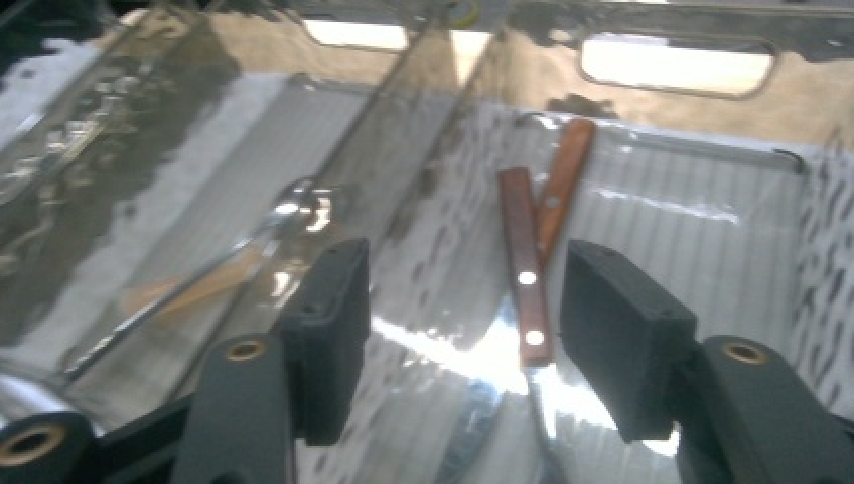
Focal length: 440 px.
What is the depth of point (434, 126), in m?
0.261
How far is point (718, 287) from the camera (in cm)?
19.8
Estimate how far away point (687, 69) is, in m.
0.211
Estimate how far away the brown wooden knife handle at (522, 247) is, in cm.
21.6
